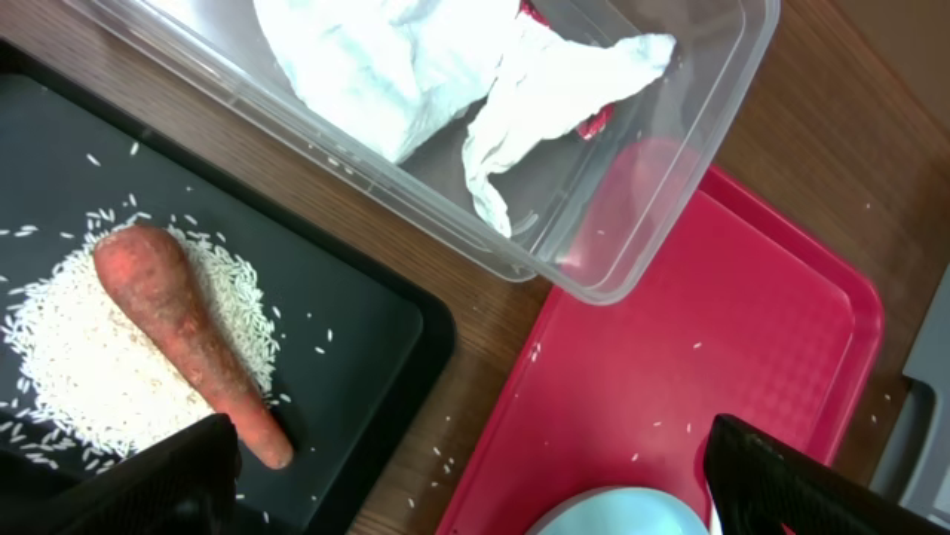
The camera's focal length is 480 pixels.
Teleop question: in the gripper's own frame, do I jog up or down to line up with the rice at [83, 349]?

To aim directly at the rice at [83, 349], the end effector must shift, in its own frame, down.

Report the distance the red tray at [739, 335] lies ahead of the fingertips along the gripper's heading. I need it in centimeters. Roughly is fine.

Looks like 24 centimeters.

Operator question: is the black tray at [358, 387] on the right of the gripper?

No.

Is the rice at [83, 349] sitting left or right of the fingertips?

The answer is left.

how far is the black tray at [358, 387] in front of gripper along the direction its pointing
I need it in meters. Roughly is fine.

0.16 meters ahead.

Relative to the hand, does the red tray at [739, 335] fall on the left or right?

The red tray at [739, 335]? right.

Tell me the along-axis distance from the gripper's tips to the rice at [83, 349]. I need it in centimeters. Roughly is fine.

Roughly 13 centimeters.

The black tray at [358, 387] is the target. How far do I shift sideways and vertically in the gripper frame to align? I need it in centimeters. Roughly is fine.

Move 7 centimeters to the left and 12 centimeters down.

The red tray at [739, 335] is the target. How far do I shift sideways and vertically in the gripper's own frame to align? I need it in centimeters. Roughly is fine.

The alignment correction needed for the red tray at [739, 335] in gripper coordinates is 21 centimeters to the right and 14 centimeters down.

